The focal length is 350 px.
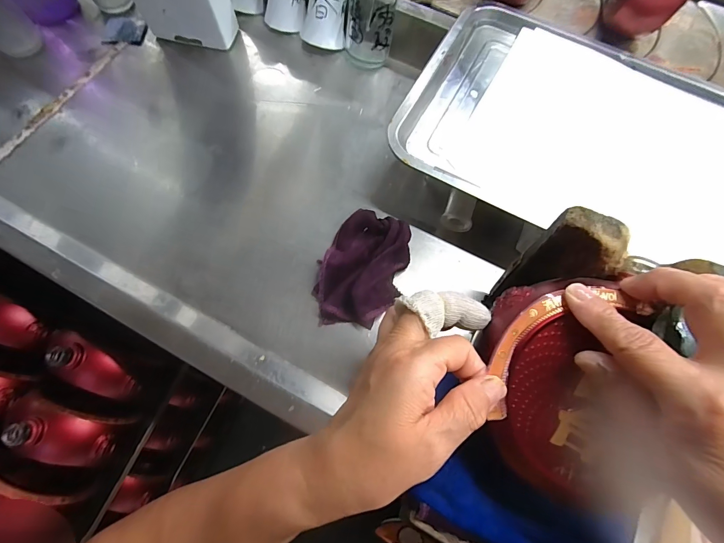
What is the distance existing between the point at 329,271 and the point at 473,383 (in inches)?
6.76

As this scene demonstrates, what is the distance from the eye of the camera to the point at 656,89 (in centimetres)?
38.1

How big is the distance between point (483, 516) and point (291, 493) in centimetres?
13.8

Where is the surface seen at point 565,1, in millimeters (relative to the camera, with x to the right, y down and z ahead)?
(272, -360, 463)

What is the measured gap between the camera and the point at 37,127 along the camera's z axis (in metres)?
0.409

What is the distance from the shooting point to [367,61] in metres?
0.458

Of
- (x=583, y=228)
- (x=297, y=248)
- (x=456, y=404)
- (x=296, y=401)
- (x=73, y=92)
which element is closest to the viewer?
(x=456, y=404)

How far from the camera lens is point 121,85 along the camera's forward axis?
1.555 feet

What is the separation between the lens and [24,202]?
38.8cm

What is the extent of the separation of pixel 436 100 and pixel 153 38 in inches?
15.34

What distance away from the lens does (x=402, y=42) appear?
0.485 metres

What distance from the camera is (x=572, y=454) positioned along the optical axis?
20.8 centimetres

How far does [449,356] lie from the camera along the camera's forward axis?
0.196 meters

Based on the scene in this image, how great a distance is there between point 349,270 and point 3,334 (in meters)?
0.494

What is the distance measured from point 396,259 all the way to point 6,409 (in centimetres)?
50.0

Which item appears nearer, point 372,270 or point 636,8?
point 372,270

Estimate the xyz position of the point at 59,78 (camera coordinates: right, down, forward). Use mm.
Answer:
(-399, -254, 459)

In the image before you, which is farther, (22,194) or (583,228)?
(22,194)

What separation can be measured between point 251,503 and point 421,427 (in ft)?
0.349

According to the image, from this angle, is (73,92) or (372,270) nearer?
(372,270)

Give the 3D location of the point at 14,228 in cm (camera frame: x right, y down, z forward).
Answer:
(-36.3, -4.5, 36.4)

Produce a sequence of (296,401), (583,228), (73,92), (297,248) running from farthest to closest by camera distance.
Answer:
(73,92), (297,248), (296,401), (583,228)

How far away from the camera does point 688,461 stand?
15.8 centimetres
